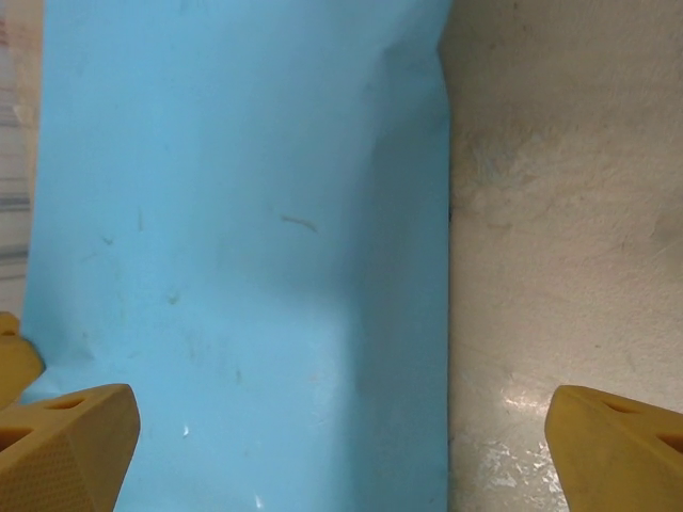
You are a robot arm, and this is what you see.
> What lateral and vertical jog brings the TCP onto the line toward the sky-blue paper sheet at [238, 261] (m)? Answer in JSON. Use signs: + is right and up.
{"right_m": -0.034, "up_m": 0.008}
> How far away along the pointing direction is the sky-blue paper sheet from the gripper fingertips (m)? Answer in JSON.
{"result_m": 0.053}
